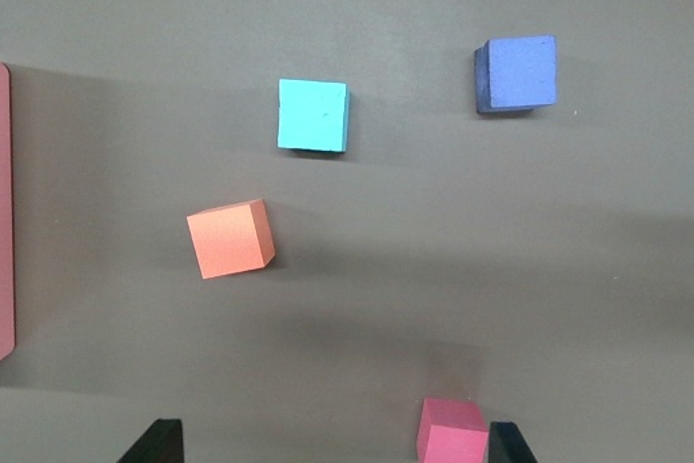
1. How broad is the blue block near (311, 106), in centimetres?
approximately 5.9 cm
